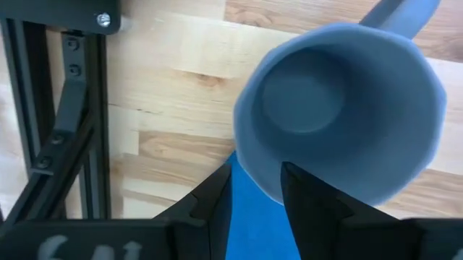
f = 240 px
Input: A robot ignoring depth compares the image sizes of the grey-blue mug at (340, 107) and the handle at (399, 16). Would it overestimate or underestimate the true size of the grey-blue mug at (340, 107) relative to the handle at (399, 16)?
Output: underestimate
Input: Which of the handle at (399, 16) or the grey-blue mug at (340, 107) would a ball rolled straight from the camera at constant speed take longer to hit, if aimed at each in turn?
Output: the grey-blue mug
